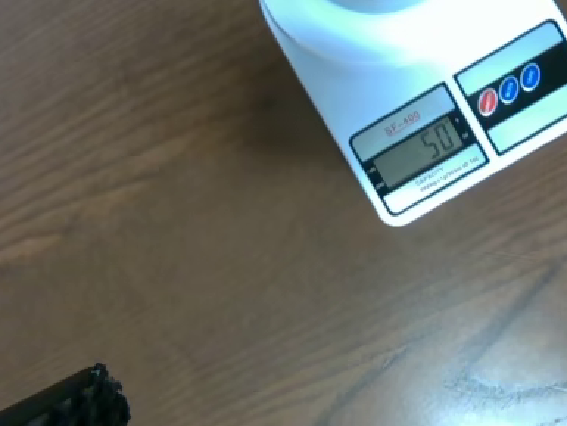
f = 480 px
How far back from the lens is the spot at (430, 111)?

0.277 meters.

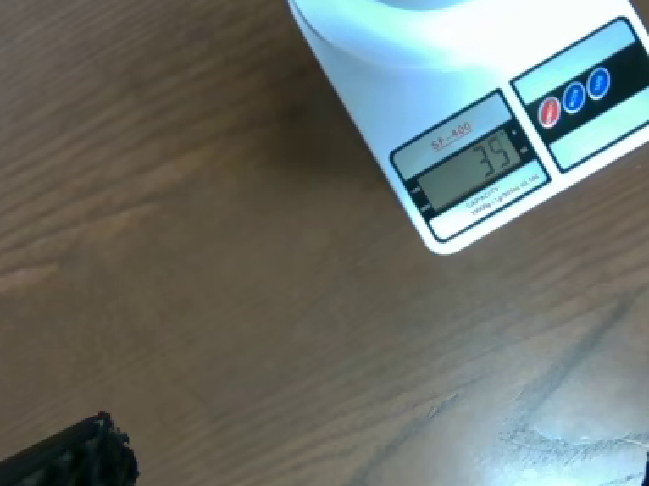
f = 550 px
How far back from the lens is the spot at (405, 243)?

0.302 meters.

